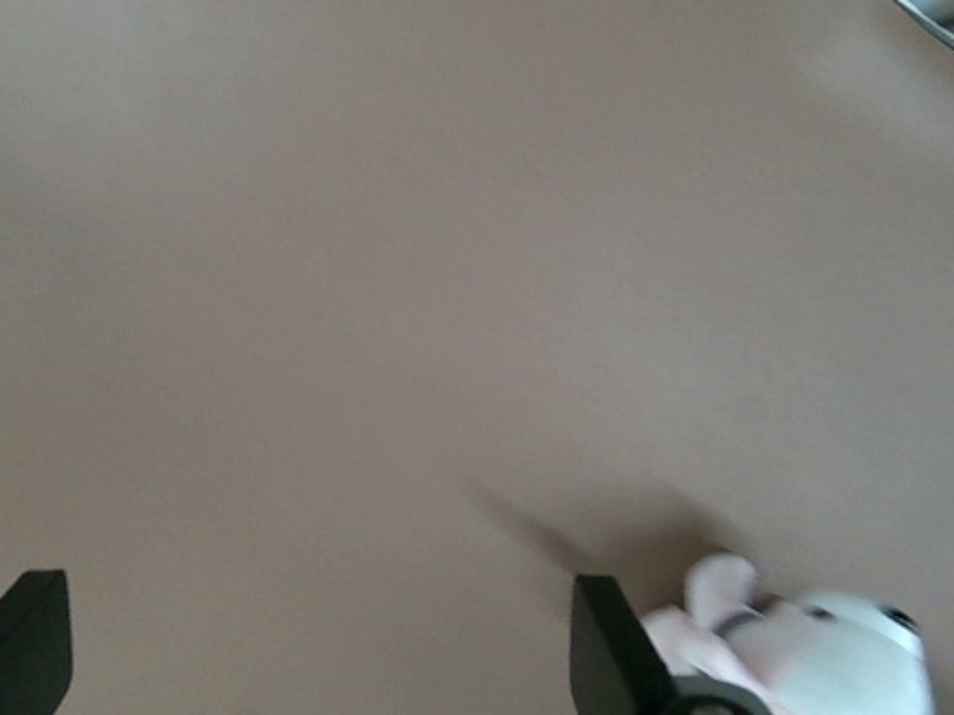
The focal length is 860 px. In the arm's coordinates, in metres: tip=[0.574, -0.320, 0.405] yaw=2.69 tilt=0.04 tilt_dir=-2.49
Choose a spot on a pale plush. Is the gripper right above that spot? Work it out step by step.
Pale plush: at (807, 658)
Going straight down, the gripper lands at: (348, 363)
Error right in the picture ~ 0.236 m
Error up in the picture ~ -0.140 m
Picture right, in the arm's axes = (cos(yaw), sin(yaw)) = (cos(2.69), sin(2.69)) = (-0.900, 0.436)
Picture up, in the arm's axes = (-sin(yaw), cos(yaw)) = (-0.436, -0.900)
Move = error right * picture right + error up * picture up = 0.236 * (-0.900, 0.436) + (-0.140) * (-0.436, -0.900) = (-0.151, 0.229) m
Target = tip + move = (0.574, -0.320) + (-0.151, 0.229) = (0.423, -0.091) m
Distance to move = sqrt((-0.151)**2 + 0.229**2) = 0.274 m
Lined up (within 0.02 m)? 0.274 >= 0.02, so no
